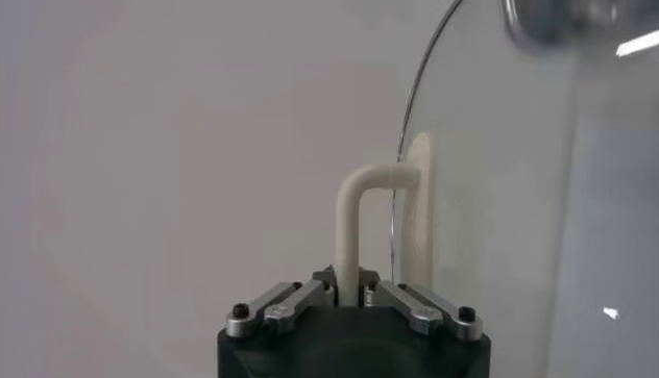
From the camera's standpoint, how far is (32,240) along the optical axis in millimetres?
544

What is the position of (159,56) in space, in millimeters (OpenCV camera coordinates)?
(-276, -214, 557)

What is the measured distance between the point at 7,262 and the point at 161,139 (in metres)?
0.316

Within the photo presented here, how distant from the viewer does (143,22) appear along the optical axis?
56.3cm

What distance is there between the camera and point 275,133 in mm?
530

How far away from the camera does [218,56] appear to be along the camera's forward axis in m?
0.545

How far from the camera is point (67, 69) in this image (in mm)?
554

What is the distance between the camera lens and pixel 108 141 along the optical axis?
1.811ft

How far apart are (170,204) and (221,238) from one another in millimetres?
96

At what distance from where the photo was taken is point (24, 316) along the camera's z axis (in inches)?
21.18

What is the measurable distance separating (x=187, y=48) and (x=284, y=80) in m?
0.171

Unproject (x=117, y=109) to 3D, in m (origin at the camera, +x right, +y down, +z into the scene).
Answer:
(-0.344, -0.128, 0.555)

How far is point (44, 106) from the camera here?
552mm

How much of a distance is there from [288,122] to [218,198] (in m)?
0.158

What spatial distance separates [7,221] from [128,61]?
32.1cm

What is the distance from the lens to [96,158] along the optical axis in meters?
0.547

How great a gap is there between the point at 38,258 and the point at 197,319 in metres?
0.278

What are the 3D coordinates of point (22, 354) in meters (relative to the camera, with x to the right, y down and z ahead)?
(-0.484, 0.261, 0.535)
